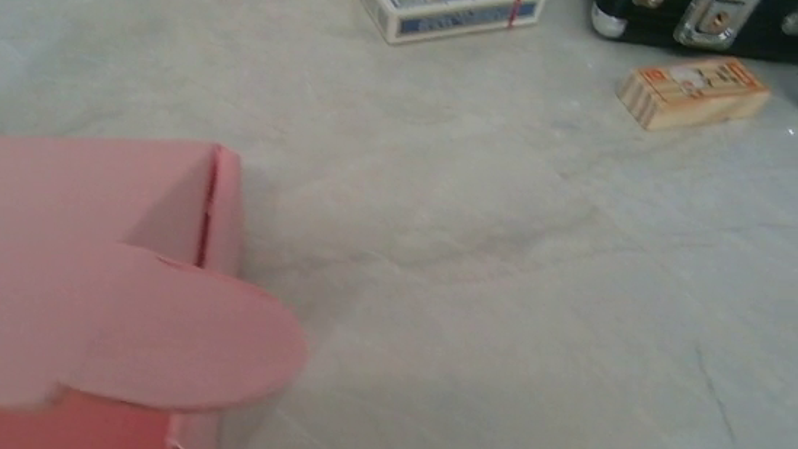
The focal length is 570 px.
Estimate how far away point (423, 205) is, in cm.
23.6
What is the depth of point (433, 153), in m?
0.254
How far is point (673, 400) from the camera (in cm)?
19.1
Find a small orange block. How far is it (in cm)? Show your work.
Position in the image: (695, 93)
Edges: (622, 102), (763, 84)
Size in pixels = √((763 − 622)² + (102 − 84)²) = 142 px
Physical size ≈ 6.3 cm
Depth = focal length × physical size / size in pixels = 570 × 6.3 / 142 = 25.3 cm
